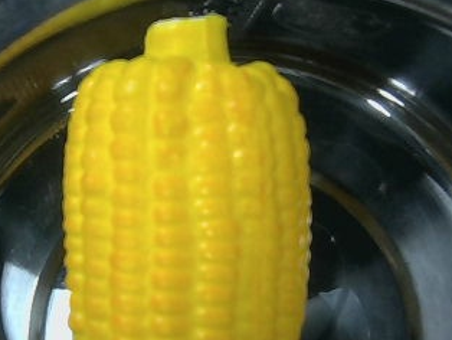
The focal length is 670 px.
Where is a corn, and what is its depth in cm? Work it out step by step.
Location: (187, 179)
Opposite edges: (68, 270), (307, 270)
Size in pixels = 307 - 68 = 239 px
Actual size ≈ 4.8 cm
Distance = focal length · actual size / size in pixels = 670 · 4.8 / 239 = 13.5 cm
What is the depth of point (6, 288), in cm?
22.1
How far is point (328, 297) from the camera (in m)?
0.238
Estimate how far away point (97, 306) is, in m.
0.130
